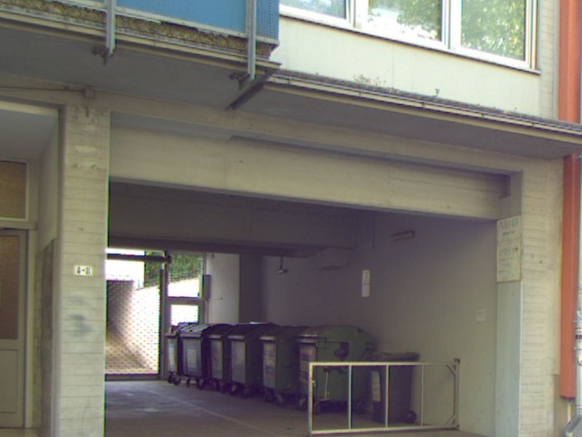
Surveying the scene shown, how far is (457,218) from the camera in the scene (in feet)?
37.5

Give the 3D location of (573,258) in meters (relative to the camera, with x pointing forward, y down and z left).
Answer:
(9.69, 0.44, -3.52)

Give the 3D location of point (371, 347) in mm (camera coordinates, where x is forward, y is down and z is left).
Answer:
(12164, 1869, -1228)

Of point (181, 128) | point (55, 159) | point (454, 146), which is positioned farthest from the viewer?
point (454, 146)

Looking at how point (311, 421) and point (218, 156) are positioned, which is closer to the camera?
point (218, 156)

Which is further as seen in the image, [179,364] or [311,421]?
[179,364]

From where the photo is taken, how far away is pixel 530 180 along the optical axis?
9.93 meters

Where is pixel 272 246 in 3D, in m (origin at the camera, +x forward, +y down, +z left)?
(16.80, 0.56, 0.34)

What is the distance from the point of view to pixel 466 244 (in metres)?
11.2

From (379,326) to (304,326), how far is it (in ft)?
4.31

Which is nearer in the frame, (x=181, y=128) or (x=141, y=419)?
(x=181, y=128)

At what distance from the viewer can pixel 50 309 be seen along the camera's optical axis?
8.04 metres

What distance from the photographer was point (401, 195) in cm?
988

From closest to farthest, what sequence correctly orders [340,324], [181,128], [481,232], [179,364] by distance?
[181,128] → [481,232] → [340,324] → [179,364]

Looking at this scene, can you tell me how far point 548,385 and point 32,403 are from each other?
6272 millimetres

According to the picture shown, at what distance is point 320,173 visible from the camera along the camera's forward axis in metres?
9.51

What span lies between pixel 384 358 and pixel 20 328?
14.8 feet

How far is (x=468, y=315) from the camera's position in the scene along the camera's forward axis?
1099cm

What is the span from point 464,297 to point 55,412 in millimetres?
5713

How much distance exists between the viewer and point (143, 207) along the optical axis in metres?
13.4

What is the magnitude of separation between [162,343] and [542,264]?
13.9 meters

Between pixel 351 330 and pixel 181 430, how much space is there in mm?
3812

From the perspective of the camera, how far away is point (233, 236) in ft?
48.5
